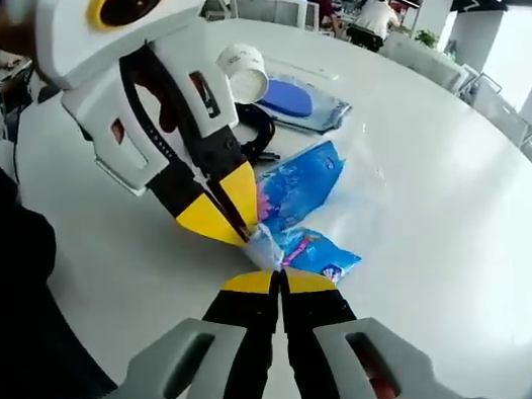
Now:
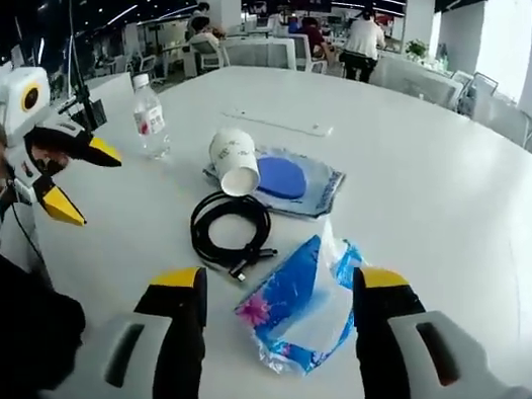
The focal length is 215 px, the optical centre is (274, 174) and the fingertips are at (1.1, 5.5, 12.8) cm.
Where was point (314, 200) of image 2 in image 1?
[320, 120]
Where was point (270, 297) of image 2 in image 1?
[274, 194]
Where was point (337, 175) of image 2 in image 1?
[343, 105]
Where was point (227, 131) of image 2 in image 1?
[238, 45]
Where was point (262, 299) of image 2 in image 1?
[264, 192]
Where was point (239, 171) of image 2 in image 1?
[250, 73]
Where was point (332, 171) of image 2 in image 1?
[338, 101]
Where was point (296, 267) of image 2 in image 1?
[306, 168]
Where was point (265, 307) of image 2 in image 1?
[268, 201]
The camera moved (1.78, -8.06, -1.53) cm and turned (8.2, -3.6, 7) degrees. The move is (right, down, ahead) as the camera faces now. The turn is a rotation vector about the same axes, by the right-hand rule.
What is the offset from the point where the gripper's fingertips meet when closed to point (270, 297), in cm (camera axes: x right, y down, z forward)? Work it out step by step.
Match in image 1: (274, 194)
Lens distortion: too large to triangulate
Estimated depth ≈ 19.1 cm
Right of the camera ≈ -0.4 cm
Down from the camera ≈ 12.3 cm
From the fingertips = (right, down, depth) − fingertips = (-0.4, 12.3, 19.1) − (1.1, 5.5, 12.8) = (-1.5, 6.8, 6.3) cm
Is that point where the fingertips would close? no
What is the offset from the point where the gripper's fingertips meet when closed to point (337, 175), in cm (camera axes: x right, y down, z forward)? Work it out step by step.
Match in image 1: (343, 105)
Lens distortion: too large to triangulate
Estimated depth ≈ 34.1 cm
Right of the camera ≈ 10.2 cm
Down from the camera ≈ 0.2 cm
From the fingertips = (right, down, depth) − fingertips = (10.2, 0.2, 34.1) − (1.1, 5.5, 12.8) = (9.1, -5.3, 21.3) cm
Is that point where the fingertips would close? no
